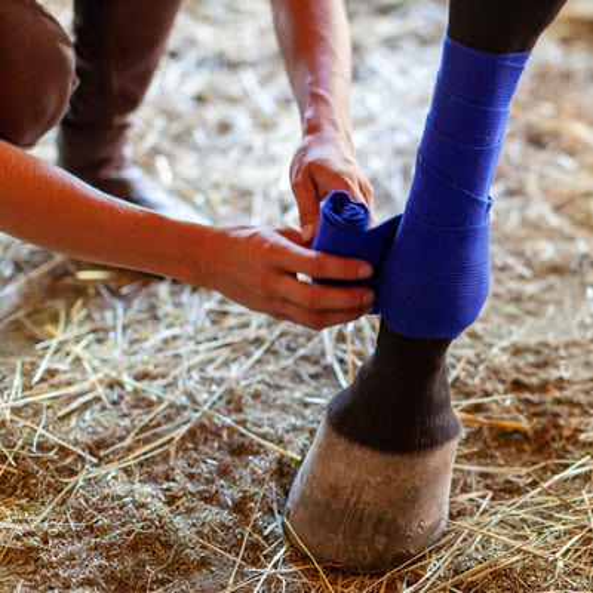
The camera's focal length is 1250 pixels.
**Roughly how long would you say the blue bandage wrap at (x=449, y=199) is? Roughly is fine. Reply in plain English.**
It's 0.23 m long.

